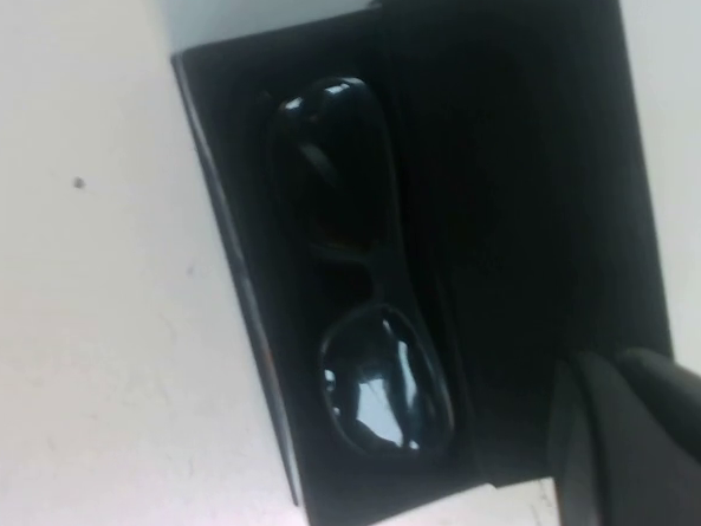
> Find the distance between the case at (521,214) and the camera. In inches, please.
9.6 in
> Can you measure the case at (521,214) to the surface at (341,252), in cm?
6.2 cm
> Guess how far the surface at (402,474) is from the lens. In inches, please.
10.1 in
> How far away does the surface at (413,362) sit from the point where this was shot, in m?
0.250 m
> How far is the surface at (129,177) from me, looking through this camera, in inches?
9.5 in
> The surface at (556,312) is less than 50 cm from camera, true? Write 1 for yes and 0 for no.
1
